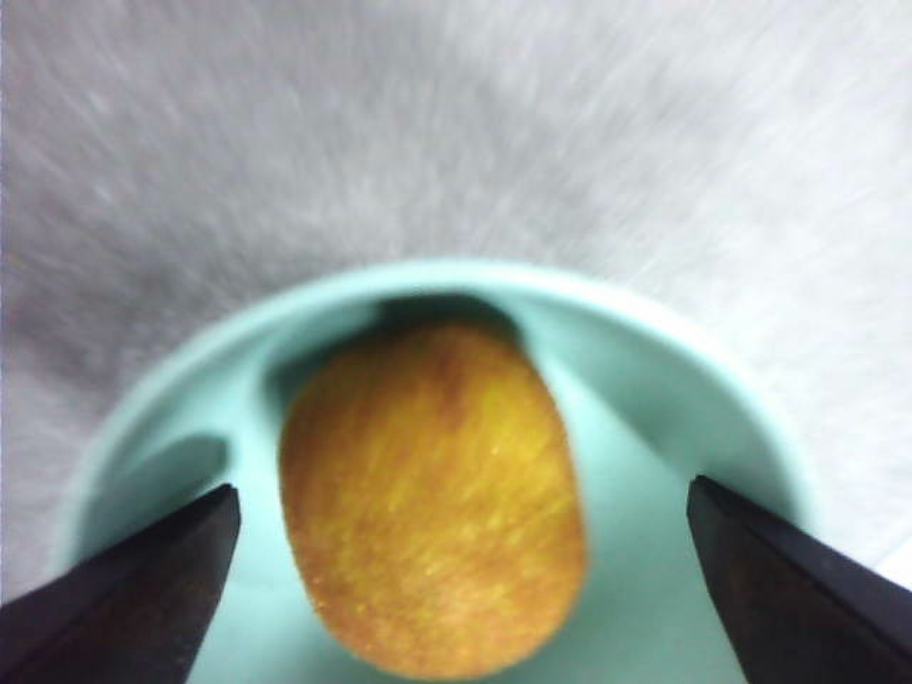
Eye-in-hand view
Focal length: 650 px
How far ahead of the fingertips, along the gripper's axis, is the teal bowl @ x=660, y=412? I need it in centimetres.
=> 3.3 centimetres.
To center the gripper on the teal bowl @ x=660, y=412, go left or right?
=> Right.
